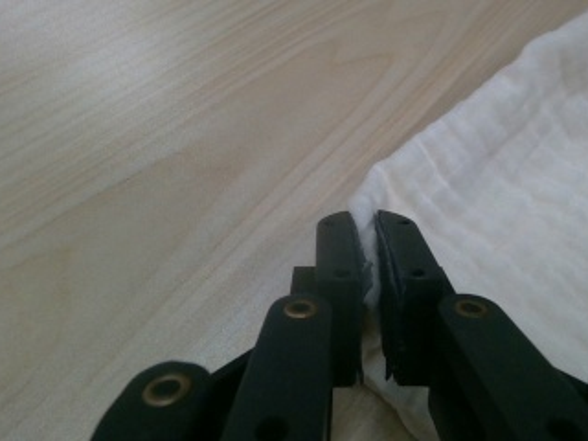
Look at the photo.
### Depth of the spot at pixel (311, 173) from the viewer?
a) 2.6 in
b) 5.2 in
b) 5.2 in

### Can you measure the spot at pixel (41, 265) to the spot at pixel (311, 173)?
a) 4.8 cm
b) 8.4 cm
b) 8.4 cm

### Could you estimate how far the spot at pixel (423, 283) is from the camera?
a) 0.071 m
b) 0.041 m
a) 0.071 m

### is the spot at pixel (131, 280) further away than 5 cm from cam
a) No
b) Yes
b) Yes

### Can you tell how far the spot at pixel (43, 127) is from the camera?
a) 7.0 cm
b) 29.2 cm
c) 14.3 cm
c) 14.3 cm

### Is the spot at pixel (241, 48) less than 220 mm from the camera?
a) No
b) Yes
b) Yes

